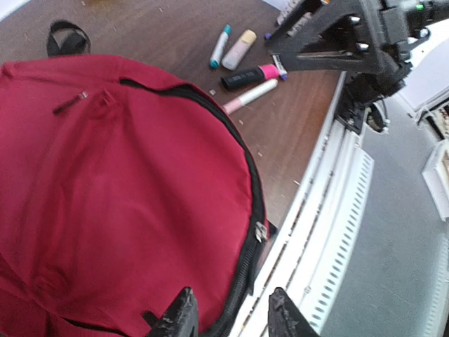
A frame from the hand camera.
shift to point the gripper at the black strap at (x=77, y=43): left by 223 millimeters and up by 154 millimeters
gap fingertips the red fabric at (x=125, y=191): 166 millimeters
end effector to the black strap at (x=77, y=43) axial: 244 millimeters
